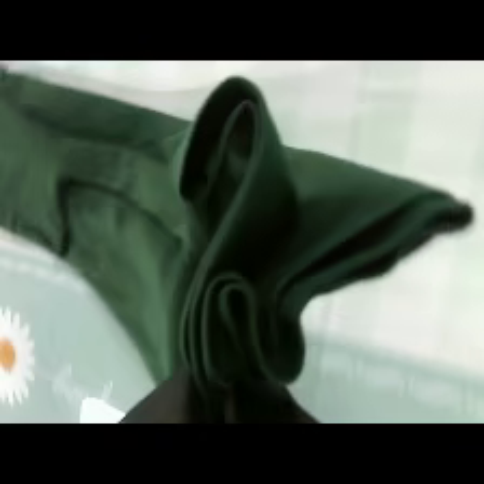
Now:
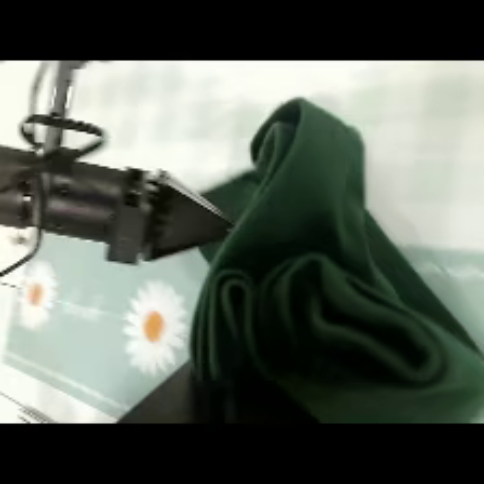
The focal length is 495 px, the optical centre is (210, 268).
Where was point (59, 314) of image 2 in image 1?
out of view
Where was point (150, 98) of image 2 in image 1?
out of view
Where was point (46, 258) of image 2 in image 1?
out of view
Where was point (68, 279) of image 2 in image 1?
out of view
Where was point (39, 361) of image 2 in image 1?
out of view
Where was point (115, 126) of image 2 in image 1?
out of view
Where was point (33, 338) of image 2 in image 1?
out of view
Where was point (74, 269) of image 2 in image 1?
out of view
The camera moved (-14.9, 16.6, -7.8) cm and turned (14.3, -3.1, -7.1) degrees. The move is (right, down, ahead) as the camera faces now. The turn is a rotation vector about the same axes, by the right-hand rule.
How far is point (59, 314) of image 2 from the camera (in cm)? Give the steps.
Match in image 1: out of view, so can't triangulate
Estimated depth ≈ 80.0 cm
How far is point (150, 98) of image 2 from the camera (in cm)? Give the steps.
Match in image 1: out of view, so can't triangulate
Estimated depth ≈ 74.3 cm
